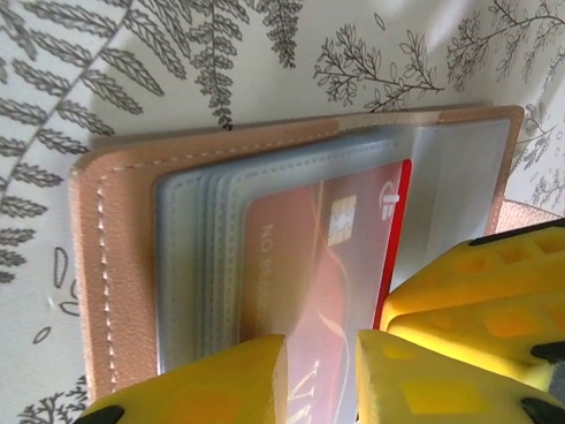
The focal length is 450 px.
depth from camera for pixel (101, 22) 6.5cm
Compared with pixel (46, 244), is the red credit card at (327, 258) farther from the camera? Yes
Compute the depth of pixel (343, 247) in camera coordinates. 10.5cm
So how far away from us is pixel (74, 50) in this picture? 6.4cm
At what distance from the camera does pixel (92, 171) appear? 6.9cm
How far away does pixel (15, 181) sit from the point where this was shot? 6.5cm
